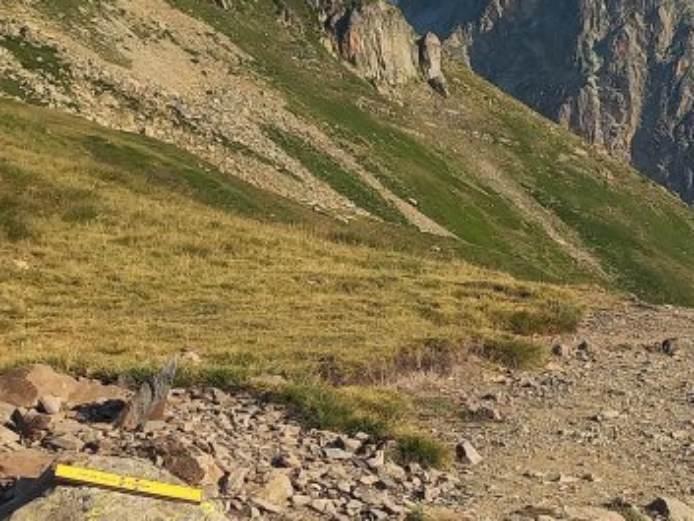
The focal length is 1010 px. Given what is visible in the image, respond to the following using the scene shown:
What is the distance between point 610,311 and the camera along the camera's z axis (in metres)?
39.0

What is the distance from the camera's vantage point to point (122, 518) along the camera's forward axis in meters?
11.6

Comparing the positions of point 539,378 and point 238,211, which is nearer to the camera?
point 539,378

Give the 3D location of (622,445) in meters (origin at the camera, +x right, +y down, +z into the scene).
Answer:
(5.81, 3.85, 20.57)

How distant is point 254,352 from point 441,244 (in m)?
44.1

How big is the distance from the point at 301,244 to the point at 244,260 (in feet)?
19.3

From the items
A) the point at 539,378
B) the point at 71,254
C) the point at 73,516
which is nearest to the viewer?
the point at 73,516

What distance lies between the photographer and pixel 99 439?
1563 centimetres

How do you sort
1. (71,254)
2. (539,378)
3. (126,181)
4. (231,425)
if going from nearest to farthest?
(231,425) → (539,378) → (71,254) → (126,181)

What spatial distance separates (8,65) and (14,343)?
55950mm

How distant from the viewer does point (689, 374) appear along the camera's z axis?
2854 cm

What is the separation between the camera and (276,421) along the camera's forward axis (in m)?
18.8

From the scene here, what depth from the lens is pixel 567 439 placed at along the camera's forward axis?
817 inches

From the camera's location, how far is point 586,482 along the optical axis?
17862 millimetres

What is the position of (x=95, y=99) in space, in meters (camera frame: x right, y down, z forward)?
(-17.90, -12.05, 78.05)

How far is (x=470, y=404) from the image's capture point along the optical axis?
75.7 feet

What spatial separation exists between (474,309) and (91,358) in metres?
15.2

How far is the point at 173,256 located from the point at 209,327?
1056 centimetres

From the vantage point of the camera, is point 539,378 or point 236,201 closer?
point 539,378

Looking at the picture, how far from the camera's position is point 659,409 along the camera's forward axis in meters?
24.0

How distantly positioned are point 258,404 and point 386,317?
11876mm

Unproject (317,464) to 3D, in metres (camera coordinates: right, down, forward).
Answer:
(-0.34, 3.22, 16.45)

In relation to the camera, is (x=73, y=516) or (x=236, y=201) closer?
(x=73, y=516)
